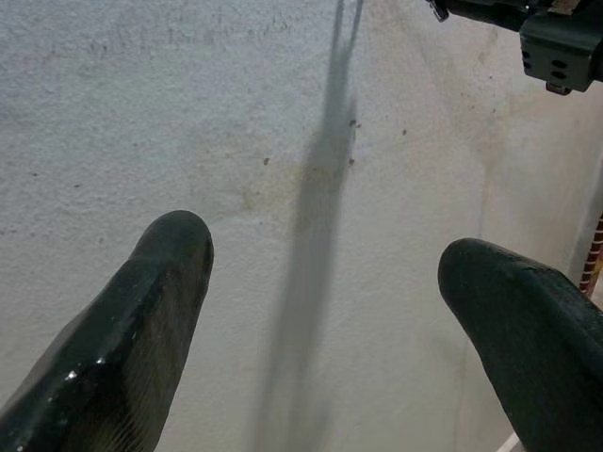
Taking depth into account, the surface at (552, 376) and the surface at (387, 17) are 8 in apart.
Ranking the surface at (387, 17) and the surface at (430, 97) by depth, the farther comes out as the surface at (430, 97).
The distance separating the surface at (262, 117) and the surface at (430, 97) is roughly 5 in.
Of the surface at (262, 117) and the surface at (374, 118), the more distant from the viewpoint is the surface at (374, 118).
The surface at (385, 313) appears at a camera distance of 13 in.
